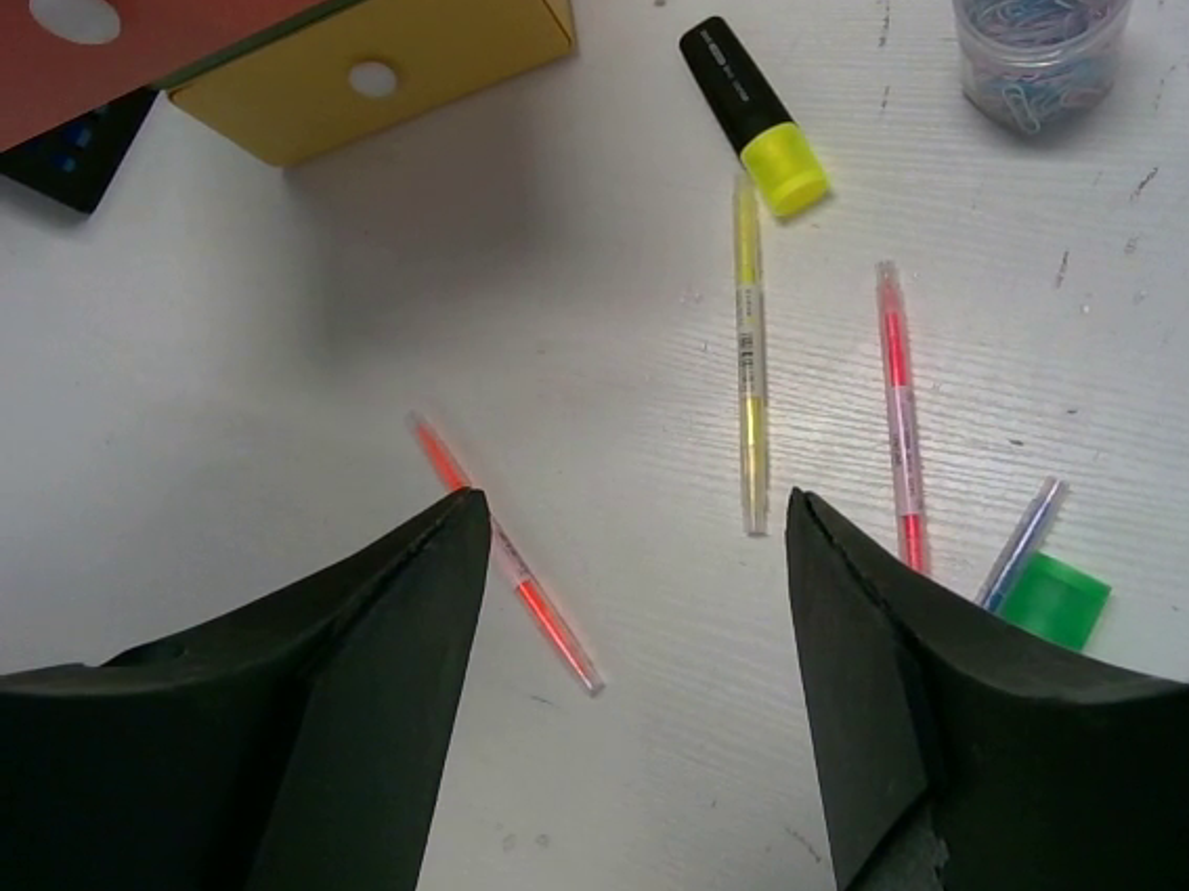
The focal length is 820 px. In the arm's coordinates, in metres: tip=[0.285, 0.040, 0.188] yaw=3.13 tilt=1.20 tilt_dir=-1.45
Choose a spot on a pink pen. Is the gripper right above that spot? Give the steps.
Pink pen: at (906, 464)
Where the gripper would land: (806, 590)
Gap right in the image ≈ 0.039 m
Gap up in the image ≈ 0.044 m
Image right, in the arm's axes = (cos(yaw), sin(yaw)) = (cos(3.13), sin(3.13)) = (-1.000, 0.012)
Image up, in the arm's axes = (-sin(yaw), cos(yaw)) = (-0.012, -1.000)
Move = gap right · image right + gap up · image up = 0.039 · (-1.000, 0.012) + 0.044 · (-0.012, -1.000) = (-0.040, -0.044) m
Target = tip + move = (0.285, 0.040) + (-0.040, -0.044) = (0.245, -0.004) m
Distance to move = √((-0.040)² + (-0.044)²) = 0.059 m
Lined up (within 0.02 m)? 0.059 ≥ 0.02, so no
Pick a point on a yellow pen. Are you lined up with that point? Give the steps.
Yellow pen: at (751, 386)
Where the gripper would land: (806, 590)
Gap right in the image ≈ -0.019 m
Gap up in the image ≈ 0.081 m
Image right, in the arm's axes = (cos(yaw), sin(yaw)) = (cos(3.13), sin(3.13)) = (-1.000, 0.012)
Image up, in the arm's axes = (-sin(yaw), cos(yaw)) = (-0.012, -1.000)
Move = gap right · image right + gap up · image up = -0.019 · (-1.000, 0.012) + 0.081 · (-0.012, -1.000) = (0.018, -0.081) m
Target = tip + move = (0.285, 0.040) + (0.018, -0.081) = (0.303, -0.041) m
Distance to move = √(0.018² + (-0.081)²) = 0.083 m
Lined up (within 0.02 m)? 0.083 ≥ 0.02, so no
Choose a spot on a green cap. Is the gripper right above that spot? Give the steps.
Green cap: at (1055, 600)
Where the gripper would land: (806, 590)
Gap right in the image ≈ 0.084 m
Gap up in the image ≈ -0.006 m
Image right, in the arm's axes = (cos(yaw), sin(yaw)) = (cos(3.13), sin(3.13)) = (-1.000, 0.012)
Image up, in the arm's axes = (-sin(yaw), cos(yaw)) = (-0.012, -1.000)
Move = gap right · image right + gap up · image up = 0.084 · (-1.000, 0.012) + (-0.006) · (-0.012, -1.000) = (-0.084, 0.007) m
Target = tip + move = (0.285, 0.040) + (-0.084, 0.007) = (0.201, 0.047) m
Distance to move = √((-0.084)² + 0.007²) = 0.084 m
Lined up (within 0.02 m)? 0.084 ≥ 0.02, so no
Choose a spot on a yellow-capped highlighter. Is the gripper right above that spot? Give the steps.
Yellow-capped highlighter: at (776, 154)
Where the gripper would land: (806, 590)
Gap right in the image ≈ -0.002 m
Gap up in the image ≈ 0.175 m
Image right, in the arm's axes = (cos(yaw), sin(yaw)) = (cos(3.13), sin(3.13)) = (-1.000, 0.012)
Image up, in the arm's axes = (-sin(yaw), cos(yaw)) = (-0.012, -1.000)
Move = gap right · image right + gap up · image up = -0.002 · (-1.000, 0.012) + 0.175 · (-0.012, -1.000) = (0.000, -0.175) m
Target = tip + move = (0.285, 0.040) + (0.000, -0.175) = (0.285, -0.135) m
Distance to move = √(0.000² + (-0.175)²) = 0.175 m
Lined up (within 0.02 m)? 0.175 ≥ 0.02, so no
